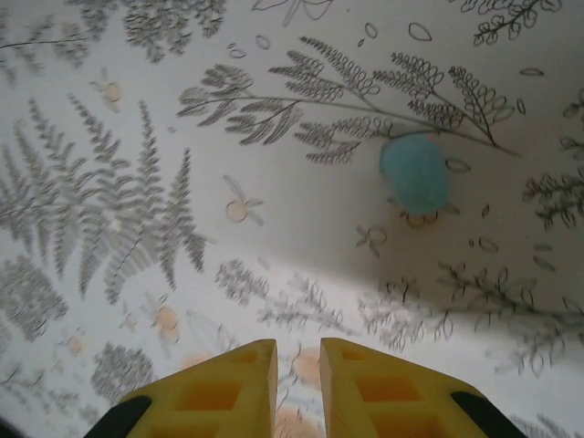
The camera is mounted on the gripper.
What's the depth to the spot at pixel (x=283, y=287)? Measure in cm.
About 13.1 centimeters

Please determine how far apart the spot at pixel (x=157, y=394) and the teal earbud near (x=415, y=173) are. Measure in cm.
About 7.8 centimeters

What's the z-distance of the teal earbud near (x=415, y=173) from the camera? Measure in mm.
About 94 millimeters

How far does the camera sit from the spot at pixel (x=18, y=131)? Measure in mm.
About 179 millimeters

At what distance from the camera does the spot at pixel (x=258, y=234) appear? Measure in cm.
About 13.0 centimeters

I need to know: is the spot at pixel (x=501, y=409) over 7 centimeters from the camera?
Yes

